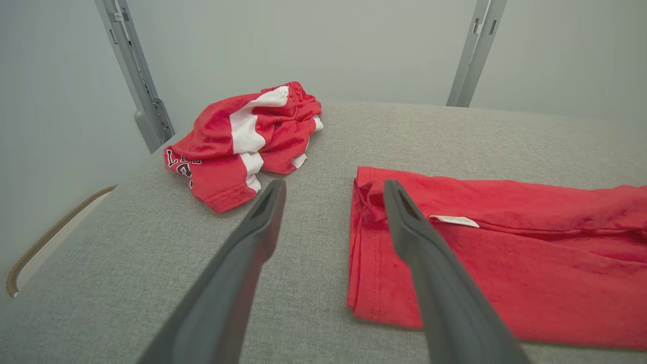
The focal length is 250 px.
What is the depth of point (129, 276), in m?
0.198
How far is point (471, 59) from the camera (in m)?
0.697
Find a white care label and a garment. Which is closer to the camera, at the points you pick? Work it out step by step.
White care label: at (459, 220), depth ≈ 19.8 cm
Garment: at (255, 128), depth ≈ 28.5 cm
Compare the depths: 19.8 < 28.5
Answer: white care label
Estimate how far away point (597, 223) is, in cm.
20.5
